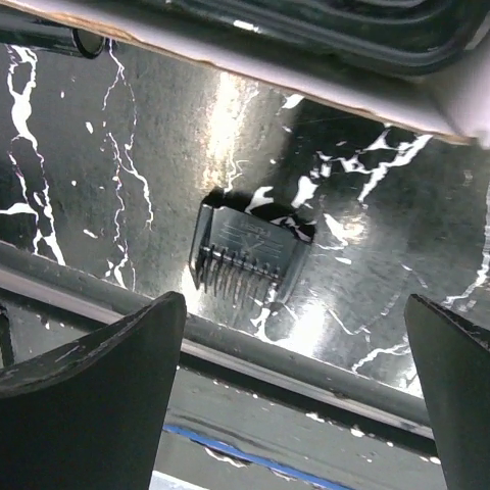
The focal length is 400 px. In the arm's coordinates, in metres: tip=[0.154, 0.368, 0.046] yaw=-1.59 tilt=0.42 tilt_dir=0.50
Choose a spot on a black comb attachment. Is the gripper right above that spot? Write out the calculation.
Black comb attachment: at (250, 249)
Spot straight below the gripper: (309, 258)
Error right in the image ≈ -0.025 m
Error up in the image ≈ 0.005 m
Image right, in the arm's axes = (cos(yaw), sin(yaw)) = (cos(-1.59), sin(-1.59)) = (-0.019, -1.000)
Image up, in the arm's axes = (-sin(yaw), cos(yaw)) = (1.000, -0.019)
Move = error right × image right + error up × image up = -0.025 × (-0.019, -1.000) + 0.005 × (1.000, -0.019) = (0.005, 0.025) m
Goal = tip + move = (0.154, 0.368) + (0.005, 0.025) = (0.159, 0.393) m
Length of the move = √(0.005² + 0.025²) = 0.025 m
Lined up (within 0.02 m)? 0.025 ≥ 0.02, so no
